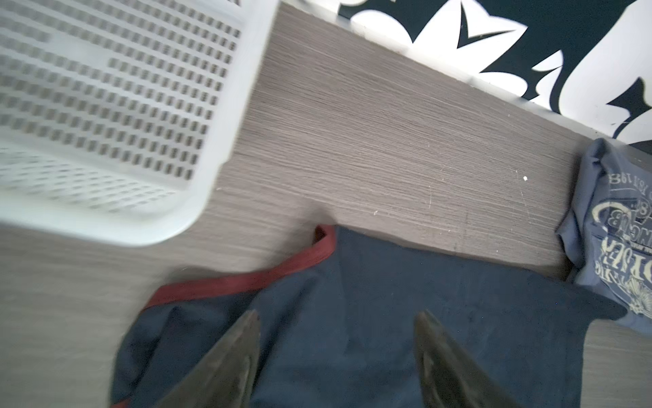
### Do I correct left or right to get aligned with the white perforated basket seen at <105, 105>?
Left.

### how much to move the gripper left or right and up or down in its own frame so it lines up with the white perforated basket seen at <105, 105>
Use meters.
Left 0.221 m, then up 0.061 m.

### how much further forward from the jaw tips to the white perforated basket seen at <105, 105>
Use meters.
Approx. 0.179 m.

